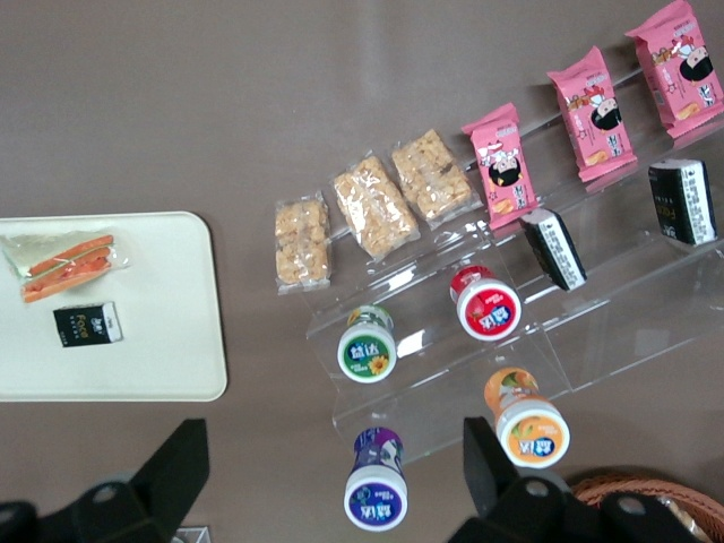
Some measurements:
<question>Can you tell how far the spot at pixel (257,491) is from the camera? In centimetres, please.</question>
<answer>About 64.7 centimetres.</answer>
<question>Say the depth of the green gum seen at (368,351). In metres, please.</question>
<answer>About 0.405 metres.</answer>
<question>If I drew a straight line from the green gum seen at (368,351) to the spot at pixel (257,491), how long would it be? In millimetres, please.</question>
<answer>About 388 millimetres.</answer>
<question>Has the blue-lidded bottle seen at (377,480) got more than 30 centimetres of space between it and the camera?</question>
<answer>Yep.</answer>
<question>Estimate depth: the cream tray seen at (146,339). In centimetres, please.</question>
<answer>About 60.6 centimetres.</answer>
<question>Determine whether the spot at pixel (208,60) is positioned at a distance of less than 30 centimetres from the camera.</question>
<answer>Nope.</answer>
